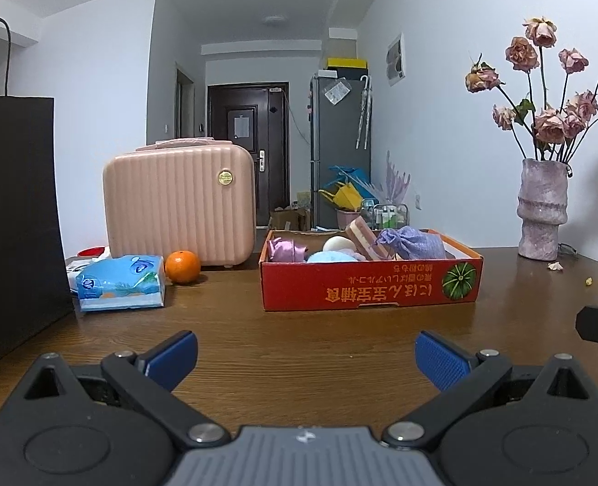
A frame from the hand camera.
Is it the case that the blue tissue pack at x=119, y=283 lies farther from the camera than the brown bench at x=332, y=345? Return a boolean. true
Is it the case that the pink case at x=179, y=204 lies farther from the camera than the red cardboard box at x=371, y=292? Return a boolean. true
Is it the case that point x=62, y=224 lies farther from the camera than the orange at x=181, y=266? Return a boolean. true
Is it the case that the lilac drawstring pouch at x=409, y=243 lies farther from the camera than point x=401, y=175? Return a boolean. false
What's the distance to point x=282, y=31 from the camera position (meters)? The depth is 3.815 meters.
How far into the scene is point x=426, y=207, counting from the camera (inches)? Close to 75.4 inches.
